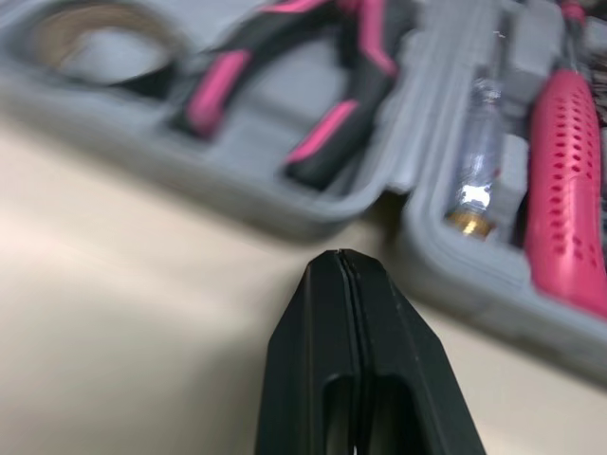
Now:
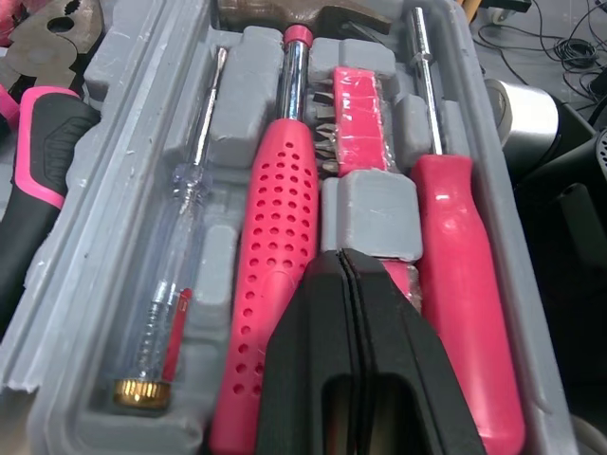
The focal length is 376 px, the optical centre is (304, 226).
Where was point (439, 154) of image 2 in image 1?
out of view
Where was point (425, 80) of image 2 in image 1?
out of view
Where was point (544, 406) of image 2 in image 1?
out of view
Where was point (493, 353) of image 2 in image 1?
out of view
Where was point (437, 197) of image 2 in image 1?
out of view
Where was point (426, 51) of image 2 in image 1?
out of view
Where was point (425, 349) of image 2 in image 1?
on the gripper
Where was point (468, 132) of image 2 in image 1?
out of view
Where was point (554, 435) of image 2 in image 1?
out of view
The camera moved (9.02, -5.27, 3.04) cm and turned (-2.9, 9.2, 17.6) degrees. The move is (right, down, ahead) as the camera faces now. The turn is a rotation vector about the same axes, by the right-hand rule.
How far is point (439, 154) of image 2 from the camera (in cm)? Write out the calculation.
In image 1: out of view, so can't triangulate
Depth by eye: about 13.3 cm
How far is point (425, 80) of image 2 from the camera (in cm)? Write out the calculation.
In image 1: out of view, so can't triangulate
Depth by eye: about 15.4 cm
